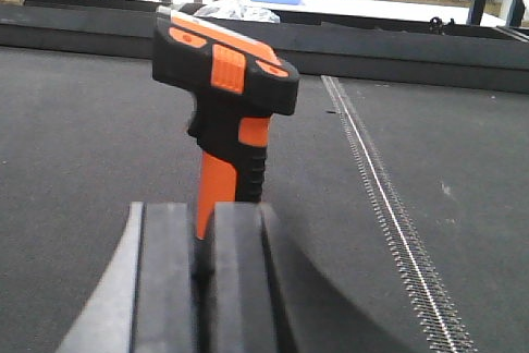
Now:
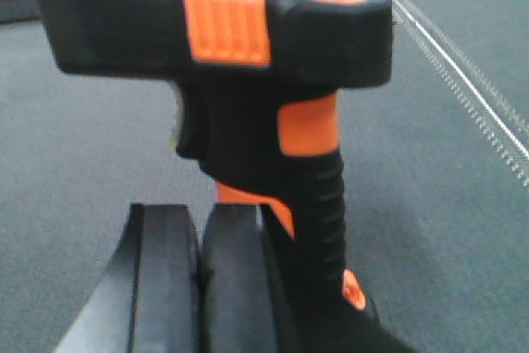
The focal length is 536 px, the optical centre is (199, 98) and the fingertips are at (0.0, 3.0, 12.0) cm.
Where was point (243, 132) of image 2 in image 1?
[222, 125]
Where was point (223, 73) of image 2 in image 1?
[220, 94]
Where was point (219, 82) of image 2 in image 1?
[216, 95]
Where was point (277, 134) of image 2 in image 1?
[238, 131]
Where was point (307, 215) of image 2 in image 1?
[244, 176]
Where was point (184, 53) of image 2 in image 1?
[208, 81]
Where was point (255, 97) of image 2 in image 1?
[231, 109]
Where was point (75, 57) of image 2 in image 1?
[164, 72]
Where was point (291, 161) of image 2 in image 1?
[242, 146]
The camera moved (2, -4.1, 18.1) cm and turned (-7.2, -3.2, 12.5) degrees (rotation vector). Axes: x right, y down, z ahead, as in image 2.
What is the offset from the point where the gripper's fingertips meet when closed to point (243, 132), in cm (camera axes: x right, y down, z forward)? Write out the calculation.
Same point in image 1: (222, 125)
Lens distortion: small
With the camera's turn undone = (222, 125) rotated by (7.2, 3.2, -12.5) degrees = (250, 49)
Parallax in y = 49 - 132 = -83 px
Pixels from centre = 49 - 98 = -49 px
Depth = (focal length * move down - pixels from centre * move ahead) / parallax = (536 * (-4.1) - (-49) * 18.1) / (-83) = (-2197.6 - (-886.9)) / (-83) = -1310.7 / (-83) = 15.8 cm
Right of the camera = (x - centre x) * depth / focal length = (243 - 199) * 15.8 / 536 = 1.3 cm
Down from the camera = (y - centre y) * depth / focal length = (132 - 98) * 15.8 / 536 = 1.0 cm
From the fingertips = (right, down, depth) - fingertips = (1.3, 1.0, 15.8) - (0.0, 3.0, 12.0) = (1.3, -2.0, 3.8) cm
Would closing now pinch that exact spot? no
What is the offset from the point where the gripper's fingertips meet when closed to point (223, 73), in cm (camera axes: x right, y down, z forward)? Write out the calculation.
Same point in image 1: (220, 94)
Lens distortion: small
With the camera's turn undone = (220, 94) rotated by (7.2, 3.2, -12.5) degrees = (241, 19)
Parallax in y = 19 - 73 = -54 px
Pixels from centre = 19 - 98 = -79 px
Depth = (focal length * move down - pixels from centre * move ahead) / parallax = (536 * (-4.1) - (-79) * 18.1) / (-54) = (-2197.6 - (-1429.9)) / (-54) = -767.7 / (-54) = 14.2 cm
Right of the camera = (x - centre x) * depth / focal length = (223 - 199) * 14.2 / 536 = 0.6 cm
Down from the camera = (y - centre y) * depth / focal length = (73 - 98) * 14.2 / 536 = -0.7 cm
From the fingertips = (right, down, depth) - fingertips = (0.6, -0.7, 14.2) - (0.0, 3.0, 12.0) = (0.6, -3.7, 2.2) cm
Would closing now pinch that exact spot? no
